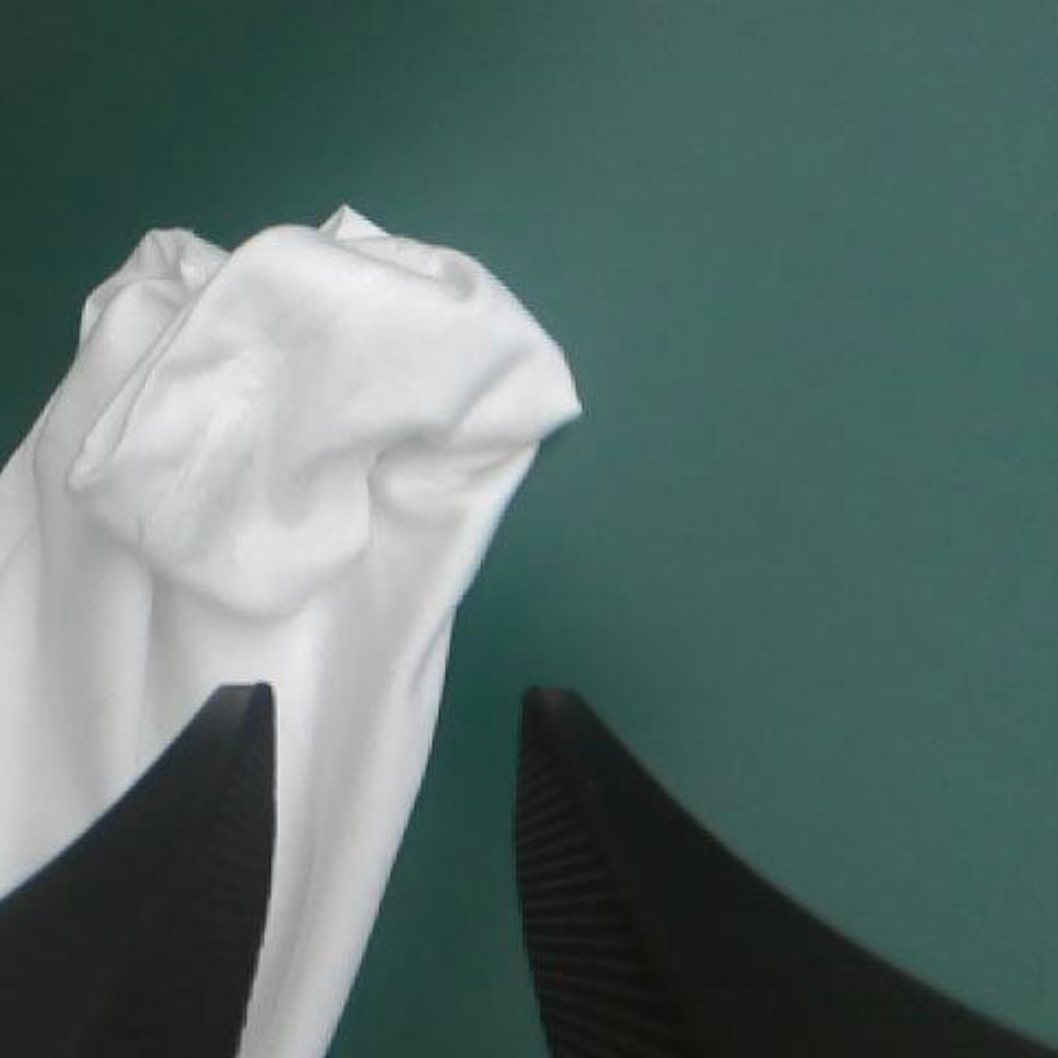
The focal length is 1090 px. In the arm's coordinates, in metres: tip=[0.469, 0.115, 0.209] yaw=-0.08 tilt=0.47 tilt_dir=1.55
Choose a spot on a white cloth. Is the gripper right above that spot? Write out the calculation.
White cloth: pixel (265, 474)
Spot straight below the gripper: (401, 682)
Error right in the picture ≈ -0.028 m
Error up in the picture ≈ 0.042 m
Picture right, in the arm's axes = (cos(yaw), sin(yaw)) = (cos(-0.08), sin(-0.08)) = (0.997, -0.080)
Picture up, in the arm's axes = (-sin(yaw), cos(yaw)) = (0.080, 0.997)
Move = error right × picture right + error up × picture up = -0.028 × (0.997, -0.080) + 0.042 × (0.080, 0.997) = (-0.025, 0.044) m
Target = tip + move = (0.469, 0.115) + (-0.025, 0.044) = (0.444, 0.159) m
Length of the move = √((-0.025)² + 0.044²) = 0.051 m
Lined up (within 0.02 m)? 0.051 ≥ 0.02, so no
